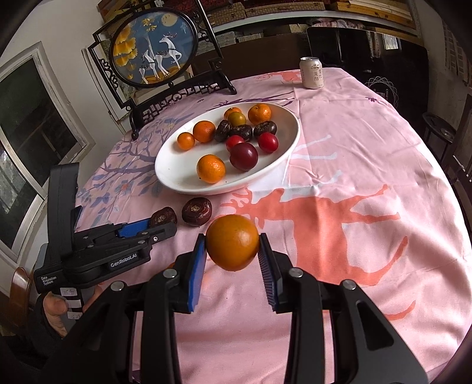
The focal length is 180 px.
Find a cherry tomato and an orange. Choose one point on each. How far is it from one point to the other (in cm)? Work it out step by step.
Cherry tomato: pixel (268, 141), depth ≈ 25.4 cm
Orange: pixel (232, 237), depth ≈ 10.6 cm
Offset across the image ≈ 11.3 cm
Depth offset = 25.4 − 10.6 = 14.8 cm
Distance = √(offset across the image² + depth offset²) = √(11.3² + 14.8²) = 18.6 cm
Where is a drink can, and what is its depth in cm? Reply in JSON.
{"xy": [310, 66], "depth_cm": 36.1}
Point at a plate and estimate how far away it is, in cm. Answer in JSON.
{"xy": [174, 165], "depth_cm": 31.7}
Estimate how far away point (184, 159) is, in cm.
32.6
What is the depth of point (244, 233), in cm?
10.8
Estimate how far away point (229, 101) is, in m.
0.476
